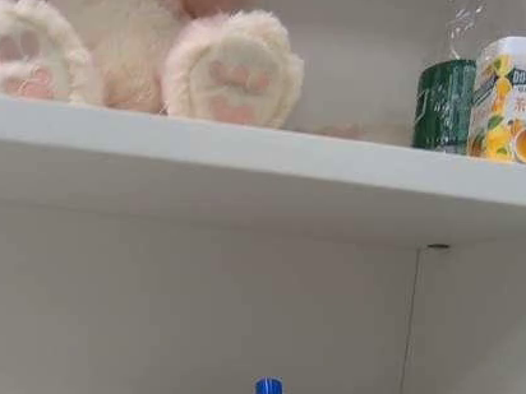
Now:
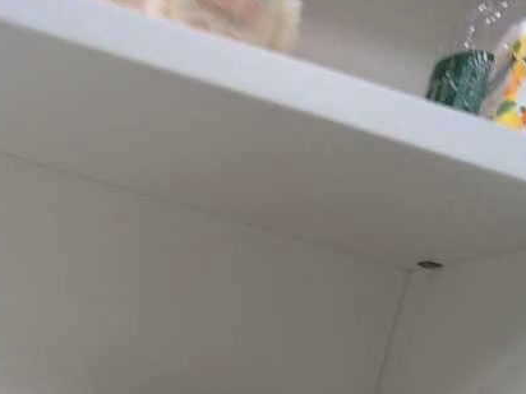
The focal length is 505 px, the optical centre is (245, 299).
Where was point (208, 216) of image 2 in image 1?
[228, 230]
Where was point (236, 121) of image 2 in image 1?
[267, 185]
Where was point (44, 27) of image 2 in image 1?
[102, 147]
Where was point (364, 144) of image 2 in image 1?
[382, 193]
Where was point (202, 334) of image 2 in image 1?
[240, 338]
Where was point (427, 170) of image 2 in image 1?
[436, 202]
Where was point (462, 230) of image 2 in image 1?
[468, 228]
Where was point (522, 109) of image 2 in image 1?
[509, 121]
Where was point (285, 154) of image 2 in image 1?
[309, 199]
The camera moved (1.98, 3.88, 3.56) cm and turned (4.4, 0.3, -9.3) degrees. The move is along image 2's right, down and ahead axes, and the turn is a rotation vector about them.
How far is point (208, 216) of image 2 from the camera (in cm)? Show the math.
Match in image 1: (228, 230)
Lens distortion: small
Corrected for the turn = (228, 230) rotated by (-4.4, -0.3, 9.3) degrees = (234, 267)
Shift in y = 267 - 216 = 51 px
Pixels from centre = 267 - 299 = -32 px
Depth = (focal length * move down - pixels from centre * move ahead) / shift = (505 * 3.88 - (-32) * 3.56) / 51 = (1959.4 - (-113.92)) / 51 = 2073.32 / 51 = 40.7 cm
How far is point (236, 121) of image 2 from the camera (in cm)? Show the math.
Match in image 1: (267, 185)
Lens distortion: small
Corrected for the turn = (267, 185) rotated by (-4.4, -0.3, 9.3) degrees = (279, 230)
Shift in y = 230 - 121 = 109 px
Pixels from centre = 230 - 299 = -69 px
Depth = (focal length * move down - pixels from centre * move ahead) / shift = (505 * 3.88 - (-69) * 3.56) / 109 = (1959.4 - (-245.64)) / 109 = 2205.04 / 109 = 20.2 cm
